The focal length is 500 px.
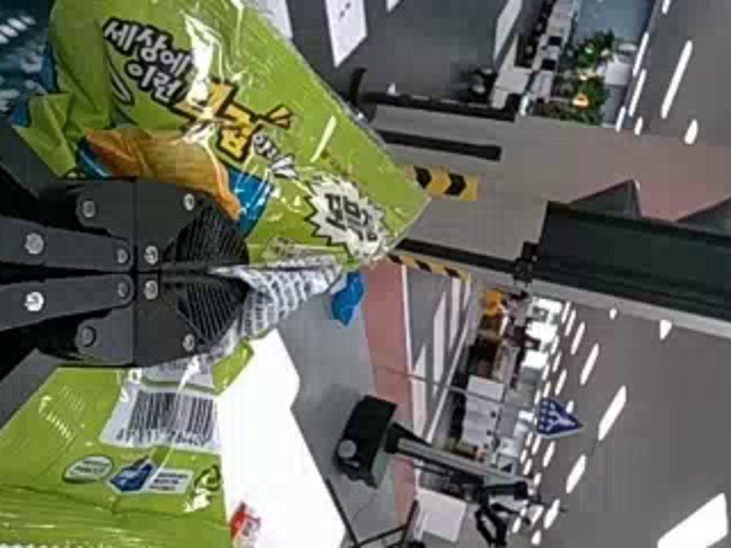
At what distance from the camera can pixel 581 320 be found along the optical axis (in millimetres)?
9498

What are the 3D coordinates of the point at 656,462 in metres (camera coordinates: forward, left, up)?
(4.856, -2.998, -1.946)

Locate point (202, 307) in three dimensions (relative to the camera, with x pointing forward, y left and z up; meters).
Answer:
(0.217, 0.069, -0.014)

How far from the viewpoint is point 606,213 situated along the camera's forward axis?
69.65 inches

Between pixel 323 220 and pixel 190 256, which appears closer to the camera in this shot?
pixel 190 256

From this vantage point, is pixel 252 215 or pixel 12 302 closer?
pixel 12 302

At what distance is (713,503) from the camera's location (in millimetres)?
3551

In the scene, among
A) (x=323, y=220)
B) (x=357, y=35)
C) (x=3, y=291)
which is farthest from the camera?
(x=357, y=35)

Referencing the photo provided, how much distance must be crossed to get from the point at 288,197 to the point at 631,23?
1219.4cm

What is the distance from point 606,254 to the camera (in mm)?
1742

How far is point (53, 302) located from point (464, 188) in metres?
2.574

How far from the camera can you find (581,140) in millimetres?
2822

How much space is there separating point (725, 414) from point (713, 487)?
574mm

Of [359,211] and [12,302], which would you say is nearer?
[12,302]

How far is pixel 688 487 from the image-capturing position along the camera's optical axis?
403.1cm

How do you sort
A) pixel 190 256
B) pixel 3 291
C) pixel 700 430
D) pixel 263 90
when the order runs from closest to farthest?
1. pixel 3 291
2. pixel 190 256
3. pixel 263 90
4. pixel 700 430

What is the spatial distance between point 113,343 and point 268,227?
0.370 ft

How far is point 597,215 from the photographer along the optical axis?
5.707ft

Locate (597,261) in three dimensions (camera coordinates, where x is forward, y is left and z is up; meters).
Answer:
(1.763, -0.856, 0.047)

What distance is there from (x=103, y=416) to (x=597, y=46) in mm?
11001

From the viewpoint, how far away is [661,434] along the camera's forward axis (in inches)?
193.09

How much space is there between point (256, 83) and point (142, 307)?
0.398 ft

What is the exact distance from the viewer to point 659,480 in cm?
466.4
